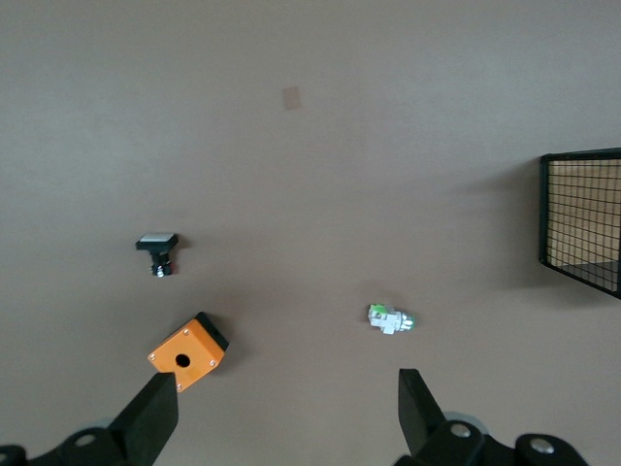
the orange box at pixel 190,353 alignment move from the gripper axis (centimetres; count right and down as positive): -16.3, 13.3
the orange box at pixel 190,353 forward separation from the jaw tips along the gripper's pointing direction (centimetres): 35.2
